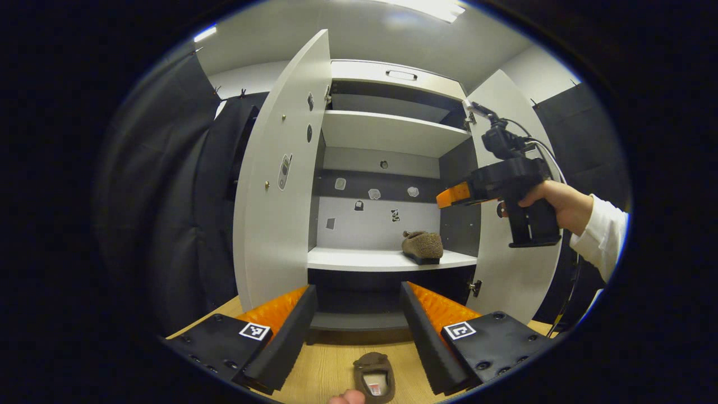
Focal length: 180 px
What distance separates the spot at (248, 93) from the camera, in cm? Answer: 91.9
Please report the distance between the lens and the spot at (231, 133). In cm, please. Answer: 85.4
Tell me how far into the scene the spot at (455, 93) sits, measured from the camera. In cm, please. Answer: 51.7
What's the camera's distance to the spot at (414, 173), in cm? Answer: 69.4
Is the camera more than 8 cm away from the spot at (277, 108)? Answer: yes
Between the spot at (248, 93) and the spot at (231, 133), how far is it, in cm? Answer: 45.2
